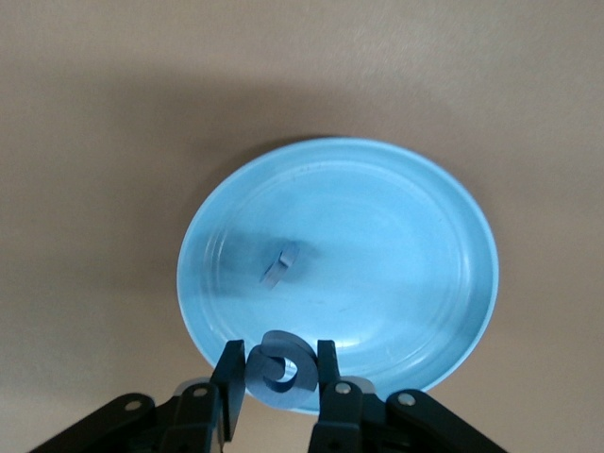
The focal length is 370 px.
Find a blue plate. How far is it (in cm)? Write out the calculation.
Pixel: (389, 276)
Edges: (187, 232), (495, 292)
Apparent span = sqrt((495 - 187)^2 + (292 - 232)^2) = 314 px
True span: about 18.9 cm
Depth = focal length * true span / apparent span = 370 * 18.9 / 314 = 22.3 cm
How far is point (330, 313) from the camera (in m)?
0.25
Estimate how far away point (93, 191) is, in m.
0.23
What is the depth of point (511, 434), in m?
0.30
